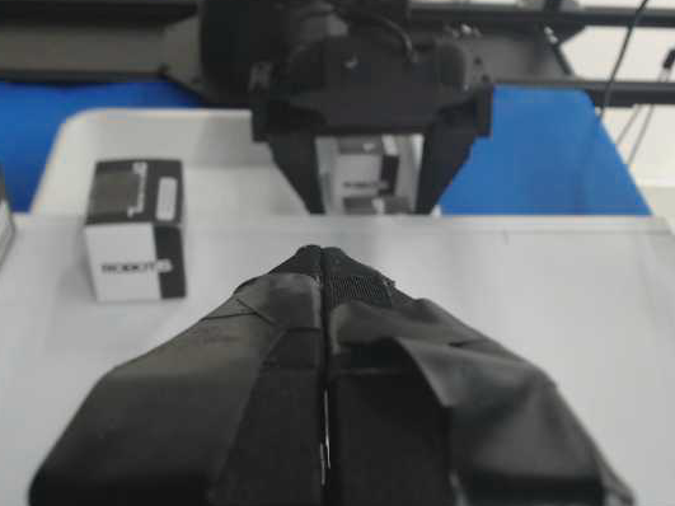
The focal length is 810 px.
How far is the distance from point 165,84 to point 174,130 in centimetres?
11.5

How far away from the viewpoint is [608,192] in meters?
0.66

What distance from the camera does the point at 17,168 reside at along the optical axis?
639 mm

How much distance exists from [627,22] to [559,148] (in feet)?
1.00

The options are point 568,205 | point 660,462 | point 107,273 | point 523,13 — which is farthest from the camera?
point 523,13

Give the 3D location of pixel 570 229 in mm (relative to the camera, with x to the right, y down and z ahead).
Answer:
(146, -15, 508)

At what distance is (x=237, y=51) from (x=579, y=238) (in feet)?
1.20

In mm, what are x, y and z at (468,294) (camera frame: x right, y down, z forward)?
(75, 24, 465)

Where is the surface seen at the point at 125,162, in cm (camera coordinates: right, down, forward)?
(-11.7, -5.0, 44.5)

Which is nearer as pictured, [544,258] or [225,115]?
[544,258]

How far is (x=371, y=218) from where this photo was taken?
51.0 cm

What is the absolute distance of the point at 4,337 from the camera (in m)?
0.42

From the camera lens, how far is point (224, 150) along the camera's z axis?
2.167ft

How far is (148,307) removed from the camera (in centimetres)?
44.1

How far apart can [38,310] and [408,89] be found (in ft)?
0.76

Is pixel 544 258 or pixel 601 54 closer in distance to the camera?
pixel 544 258

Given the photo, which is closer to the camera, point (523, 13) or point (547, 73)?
point (547, 73)

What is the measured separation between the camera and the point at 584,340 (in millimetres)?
443

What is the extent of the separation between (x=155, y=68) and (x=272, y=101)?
0.35 metres

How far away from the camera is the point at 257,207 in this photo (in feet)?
2.04

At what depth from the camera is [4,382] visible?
0.40 metres

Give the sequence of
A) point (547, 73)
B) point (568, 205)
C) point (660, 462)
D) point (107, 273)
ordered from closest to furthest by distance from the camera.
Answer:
1. point (660, 462)
2. point (107, 273)
3. point (568, 205)
4. point (547, 73)

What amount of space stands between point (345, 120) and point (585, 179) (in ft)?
0.99
